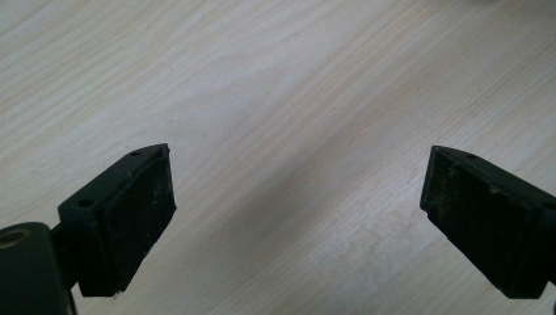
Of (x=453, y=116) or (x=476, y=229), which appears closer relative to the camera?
(x=476, y=229)

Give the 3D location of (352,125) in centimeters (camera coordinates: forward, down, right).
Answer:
(17.1, -1.9, 4.4)

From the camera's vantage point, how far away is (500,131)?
17.5cm

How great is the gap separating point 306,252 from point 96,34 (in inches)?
7.03

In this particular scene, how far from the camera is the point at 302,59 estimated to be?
0.17 meters

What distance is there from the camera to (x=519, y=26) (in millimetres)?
184

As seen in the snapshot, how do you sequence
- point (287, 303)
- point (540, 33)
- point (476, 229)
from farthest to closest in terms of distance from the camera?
point (540, 33) > point (287, 303) > point (476, 229)

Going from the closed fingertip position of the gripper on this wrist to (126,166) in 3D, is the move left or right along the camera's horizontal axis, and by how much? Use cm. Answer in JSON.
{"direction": "left", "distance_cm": 5.3}

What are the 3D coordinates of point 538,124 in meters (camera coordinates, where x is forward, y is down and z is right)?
(0.176, -0.021, 0.162)

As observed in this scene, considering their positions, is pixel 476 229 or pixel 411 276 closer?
pixel 476 229

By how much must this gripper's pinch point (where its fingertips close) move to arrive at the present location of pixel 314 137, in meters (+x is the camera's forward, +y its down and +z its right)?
(0.057, -0.014, 0.011)

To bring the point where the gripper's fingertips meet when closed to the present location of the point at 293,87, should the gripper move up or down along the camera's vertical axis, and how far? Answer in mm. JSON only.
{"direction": "up", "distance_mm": 44}

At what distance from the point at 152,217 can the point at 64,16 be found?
0.16 metres

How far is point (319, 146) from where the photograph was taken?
0.552 ft

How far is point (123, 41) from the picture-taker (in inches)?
6.68

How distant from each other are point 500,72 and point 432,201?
0.458 feet

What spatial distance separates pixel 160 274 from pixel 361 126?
142mm

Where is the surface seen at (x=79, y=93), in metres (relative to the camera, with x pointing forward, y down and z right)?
(0.165, -0.037, -0.116)

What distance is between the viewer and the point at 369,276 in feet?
0.53

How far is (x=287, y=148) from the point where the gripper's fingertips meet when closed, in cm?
5.6

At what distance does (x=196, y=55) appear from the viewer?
0.17 metres

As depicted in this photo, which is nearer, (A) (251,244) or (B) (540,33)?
(A) (251,244)

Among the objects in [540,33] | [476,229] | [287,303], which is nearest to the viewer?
[476,229]

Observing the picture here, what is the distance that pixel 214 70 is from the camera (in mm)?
170

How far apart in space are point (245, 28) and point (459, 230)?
155 millimetres

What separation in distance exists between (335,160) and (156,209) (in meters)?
0.11

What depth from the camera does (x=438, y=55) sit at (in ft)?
0.59
